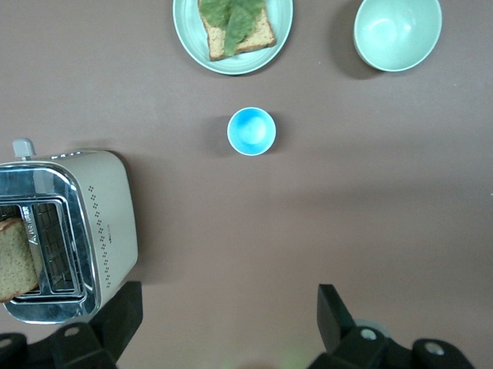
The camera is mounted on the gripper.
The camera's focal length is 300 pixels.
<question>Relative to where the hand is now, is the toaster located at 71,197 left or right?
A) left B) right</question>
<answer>A</answer>
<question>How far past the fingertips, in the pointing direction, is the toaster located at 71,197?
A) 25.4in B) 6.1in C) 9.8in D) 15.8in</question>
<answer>C</answer>
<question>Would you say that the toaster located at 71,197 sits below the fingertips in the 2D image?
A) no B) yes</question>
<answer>A</answer>
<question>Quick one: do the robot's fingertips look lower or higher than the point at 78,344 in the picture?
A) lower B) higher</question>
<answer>B</answer>
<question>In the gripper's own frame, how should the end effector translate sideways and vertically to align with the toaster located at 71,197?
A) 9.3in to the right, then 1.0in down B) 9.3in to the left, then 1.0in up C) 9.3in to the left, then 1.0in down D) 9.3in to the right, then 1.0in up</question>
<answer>B</answer>
